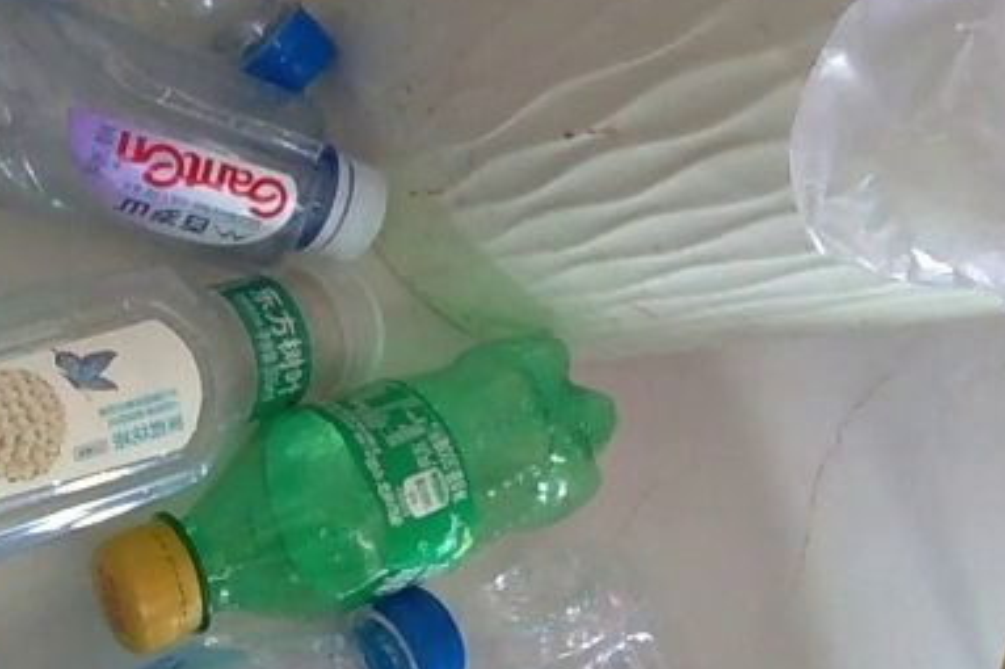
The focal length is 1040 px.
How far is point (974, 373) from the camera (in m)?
0.588
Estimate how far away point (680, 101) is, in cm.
23.0
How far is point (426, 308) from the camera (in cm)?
36.2
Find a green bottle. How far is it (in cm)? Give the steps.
Location: (355, 494)
Edges: (323, 405), (387, 591)
Size in pixels = √((387 - 323)² + (591 - 405)²) = 197 px
True size ≈ 5.3 cm
Distance = focal length · true size / size in pixels = 1040 · 5.3 / 197 = 28.0 cm
